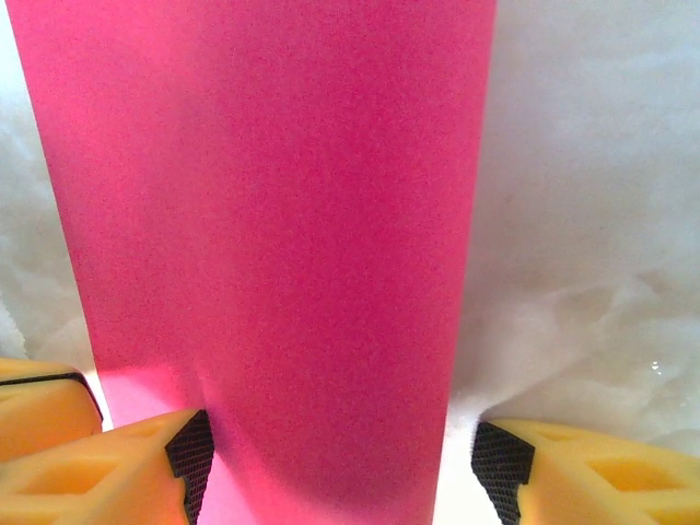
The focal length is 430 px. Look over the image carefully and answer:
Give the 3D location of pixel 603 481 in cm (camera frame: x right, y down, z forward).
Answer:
(3.7, 3.1, 6.2)

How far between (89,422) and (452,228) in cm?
8.4

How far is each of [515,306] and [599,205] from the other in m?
0.022

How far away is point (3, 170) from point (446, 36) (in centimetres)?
9.4

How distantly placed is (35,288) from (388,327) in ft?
0.279

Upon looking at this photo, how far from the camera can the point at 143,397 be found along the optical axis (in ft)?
0.346

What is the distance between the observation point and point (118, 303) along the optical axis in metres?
0.097

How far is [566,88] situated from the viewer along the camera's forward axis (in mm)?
63

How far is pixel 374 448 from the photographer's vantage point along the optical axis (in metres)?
0.096

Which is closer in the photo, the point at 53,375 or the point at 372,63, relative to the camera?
the point at 372,63

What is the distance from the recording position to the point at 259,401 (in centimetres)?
9.7

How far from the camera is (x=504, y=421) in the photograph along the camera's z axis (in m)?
0.087

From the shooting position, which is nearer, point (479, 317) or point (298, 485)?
point (479, 317)

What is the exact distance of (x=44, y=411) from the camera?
0.080 m

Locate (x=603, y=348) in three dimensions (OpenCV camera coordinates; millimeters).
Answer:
(45, 15, 76)

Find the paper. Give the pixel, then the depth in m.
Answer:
(273, 219), 0.080 m

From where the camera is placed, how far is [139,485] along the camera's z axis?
0.066 m
